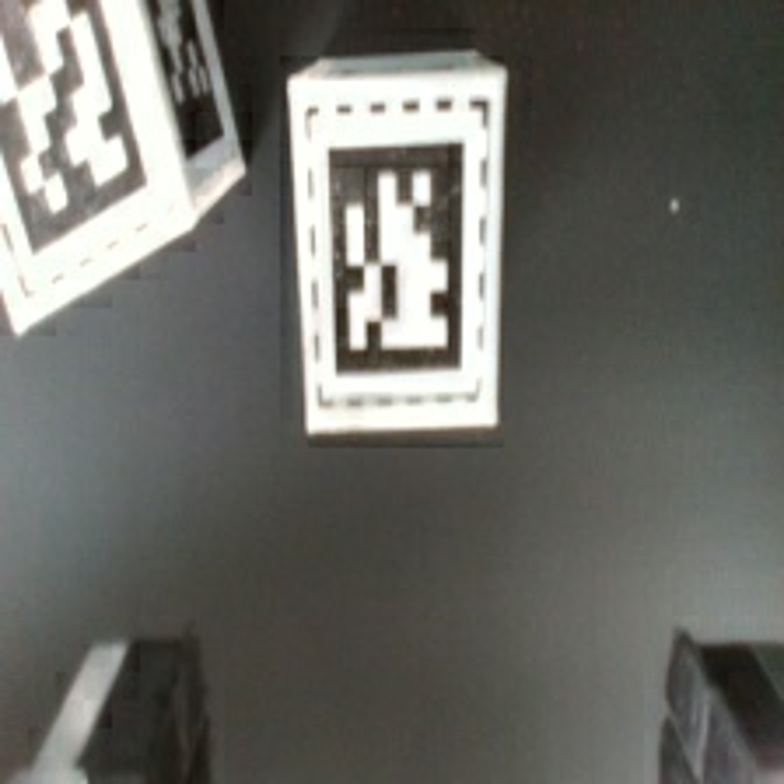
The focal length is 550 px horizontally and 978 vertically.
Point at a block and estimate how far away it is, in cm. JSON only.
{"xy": [397, 162], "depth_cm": 8.1}
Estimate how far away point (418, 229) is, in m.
0.083
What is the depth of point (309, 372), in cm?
8.7
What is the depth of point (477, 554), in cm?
12.8
